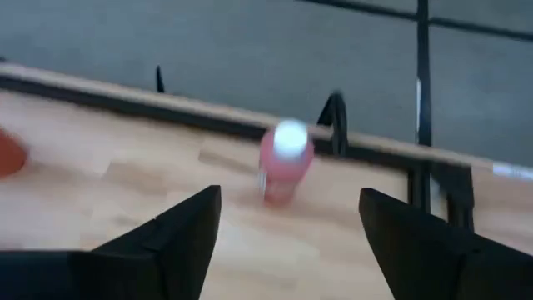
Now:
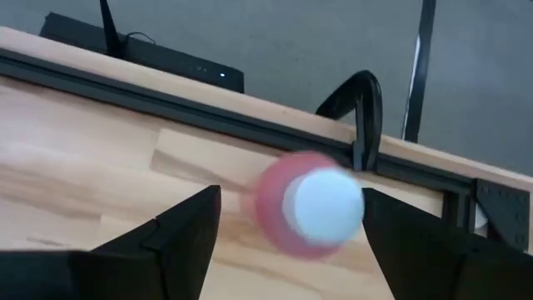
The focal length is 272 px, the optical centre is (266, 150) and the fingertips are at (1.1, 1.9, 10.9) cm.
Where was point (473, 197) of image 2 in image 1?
[426, 172]
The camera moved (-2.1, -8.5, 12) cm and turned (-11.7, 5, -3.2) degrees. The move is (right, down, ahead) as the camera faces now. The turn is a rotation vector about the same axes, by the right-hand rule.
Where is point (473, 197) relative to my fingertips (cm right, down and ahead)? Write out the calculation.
Match in image 1: (426, 172)
Lens distortion: small
Corrected for the turn = (426, 172) rotated by (11.7, -5, 3.2) degrees = (396, 124)
Shift in x = 396 − 473 = -77 px
Pixels from centre = 396 − 266 = 130 px
Depth = (focal length × move right − pixels from centre × move ahead) / shift = (272 × (-2.1) − 130 × 12) / (-77) = (-571.2 − 1560) / (-77) = -2131.2 / (-77) = 27.7 cm
Right of the camera ≈ 21.4 cm
Down from the camera ≈ 4.8 cm
From the fingertips = (right, down, depth) − fingertips = (21.4, 4.8, 27.7) − (1.1, 1.9, 10.9) = (20.3, 2.9, 16.8) cm
Would the fingertips close on that exact spot? no
